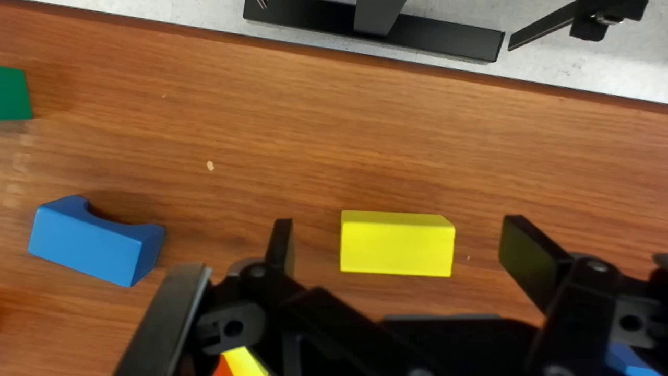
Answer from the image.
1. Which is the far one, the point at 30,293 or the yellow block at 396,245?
The point at 30,293 lies farther out.
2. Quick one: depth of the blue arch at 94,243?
21.7 centimeters or so.
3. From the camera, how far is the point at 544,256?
About 12.8 centimeters.
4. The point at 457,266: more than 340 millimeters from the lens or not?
No
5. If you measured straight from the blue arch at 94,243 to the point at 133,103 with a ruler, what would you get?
Estimated: 8.6 centimeters.
